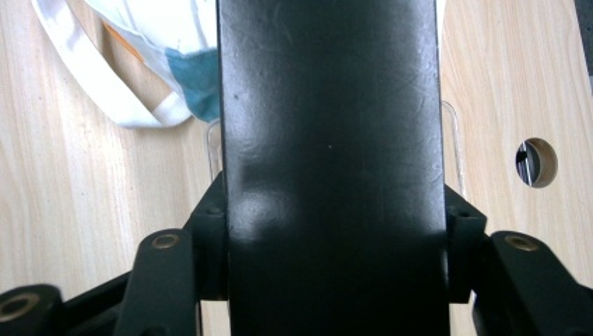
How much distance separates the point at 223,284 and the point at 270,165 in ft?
0.105

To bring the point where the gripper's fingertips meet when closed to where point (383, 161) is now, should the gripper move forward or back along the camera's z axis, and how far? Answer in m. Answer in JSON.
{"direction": "back", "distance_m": 0.041}

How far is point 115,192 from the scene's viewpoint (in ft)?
0.739

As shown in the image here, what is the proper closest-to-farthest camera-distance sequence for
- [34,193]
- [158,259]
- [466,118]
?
[158,259] < [34,193] < [466,118]

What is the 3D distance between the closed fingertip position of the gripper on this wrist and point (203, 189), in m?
0.149

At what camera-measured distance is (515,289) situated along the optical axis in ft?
0.181

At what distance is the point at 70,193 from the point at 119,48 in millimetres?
115

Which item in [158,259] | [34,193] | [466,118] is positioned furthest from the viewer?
[466,118]

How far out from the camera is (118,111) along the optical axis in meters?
0.207

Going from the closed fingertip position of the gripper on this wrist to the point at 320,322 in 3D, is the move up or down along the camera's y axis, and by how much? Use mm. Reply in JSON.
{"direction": "down", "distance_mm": 30}

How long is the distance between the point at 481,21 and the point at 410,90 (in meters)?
0.301

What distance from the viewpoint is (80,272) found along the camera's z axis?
21.8 cm

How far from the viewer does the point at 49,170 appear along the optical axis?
21.8cm

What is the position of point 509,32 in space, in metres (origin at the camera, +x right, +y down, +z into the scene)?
(0.214, -0.135, 0.302)

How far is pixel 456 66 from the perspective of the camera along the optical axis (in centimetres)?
28.8

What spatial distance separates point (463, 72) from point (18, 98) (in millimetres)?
369

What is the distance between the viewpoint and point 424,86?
2.82 inches

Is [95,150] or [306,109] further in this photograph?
[95,150]

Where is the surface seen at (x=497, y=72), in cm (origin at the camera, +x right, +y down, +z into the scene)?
(19.7, -9.4, 29.6)

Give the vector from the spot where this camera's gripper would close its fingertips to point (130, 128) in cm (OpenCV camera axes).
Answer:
(-12.6, -3.4, 10.2)

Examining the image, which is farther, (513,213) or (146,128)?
(513,213)

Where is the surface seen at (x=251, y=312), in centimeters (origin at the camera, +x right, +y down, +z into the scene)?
(-1.0, 3.4, 7.1)

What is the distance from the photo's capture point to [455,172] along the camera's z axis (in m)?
0.280

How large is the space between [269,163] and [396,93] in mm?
34

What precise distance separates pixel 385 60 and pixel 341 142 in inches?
0.86

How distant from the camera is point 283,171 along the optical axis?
7.1cm
